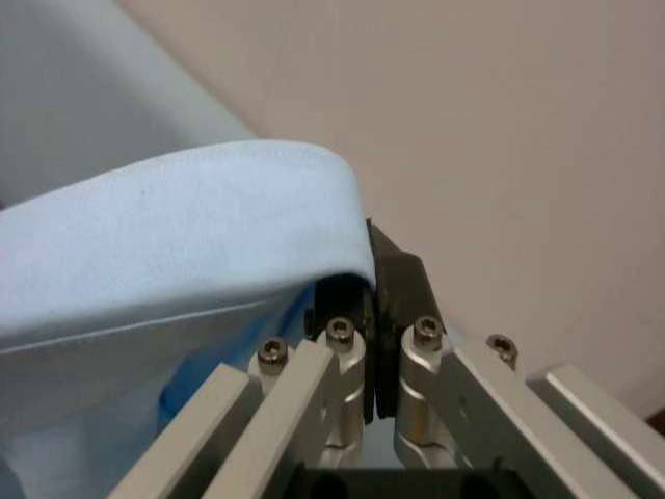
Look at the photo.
Operator: camera to the surface at (391,312) distance pls
In centimeters, please. Roughly is fine.
Robot: ~10 centimeters.
Operator: camera to the surface at (420,416) distance pls
In centimeters, please. Roughly is fine.
Robot: ~9 centimeters.
Operator: camera to the surface at (223,62) distance pls
In centimeters, please. Roughly is fine.
Robot: ~58 centimeters.
Operator: camera to the surface at (591,300) distance pls
In centimeters, please. Roughly is fine.
Robot: ~49 centimeters.
Operator: camera to the surface at (542,262) distance pls
In centimeters, please. Roughly is fine.
Robot: ~50 centimeters.
Operator: camera to the surface at (452,241) distance pls
In centimeters, please. Roughly is fine.
Robot: ~54 centimeters.
Operator: What's the camera's distance to the surface at (315,394)? In centimeters, please. Roughly is fine.
Robot: ~7 centimeters.
